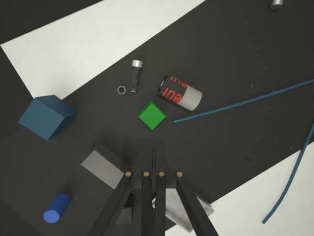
Let me know the depth of the block at (106, 165). Use cm. Leave out the unit. -> 23.3
please estimate depth for the bolt at (136, 74)
Use cm. Leave out the unit. -> 22.6
nearer the camera? the battery at (179, 92) or the spot at pixel (160, 130) -> battery at (179, 92)
Kindly provide the distance between the nut at (118, 90) and the battery at (179, 92). Use cm. Leave out the unit. -> 9.5
Guess how far the cube at (152, 115) is from the lens. Use cm. Leave out the unit. -> 22.2
Which is farther away in this picture, the spot at pixel (27, 224) or the spot at pixel (44, 150)? -> spot at pixel (27, 224)
What is the Euclidean distance between the block at (106, 165) and the spot at pixel (44, 150) in cm? Leave out the unit. -> 11.5
